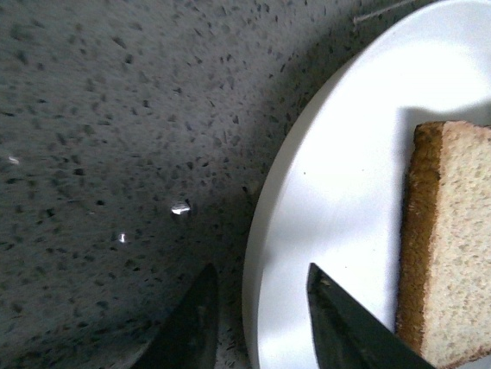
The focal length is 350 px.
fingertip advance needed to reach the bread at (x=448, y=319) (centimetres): 3
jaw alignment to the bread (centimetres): right by 9, then down by 5
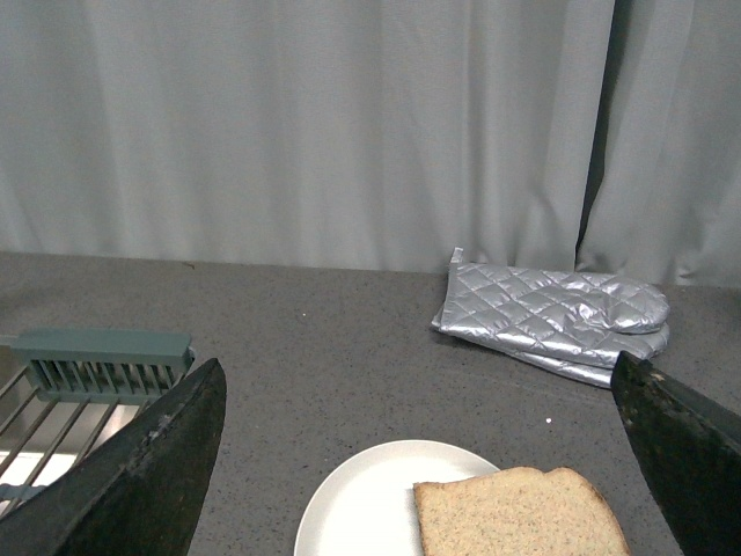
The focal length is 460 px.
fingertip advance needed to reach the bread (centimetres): 13
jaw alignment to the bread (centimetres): right by 10, then down by 24
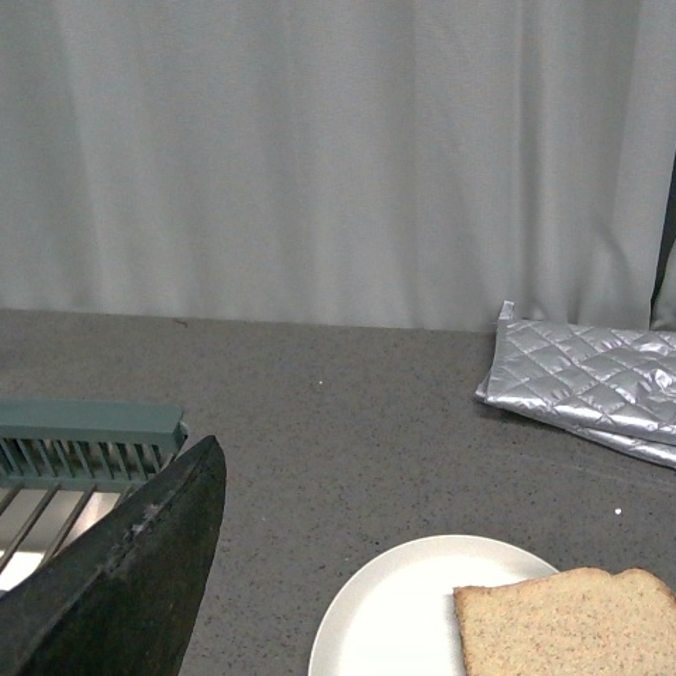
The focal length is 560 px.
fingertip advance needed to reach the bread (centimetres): 13
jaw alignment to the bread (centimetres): right by 10, then down by 24
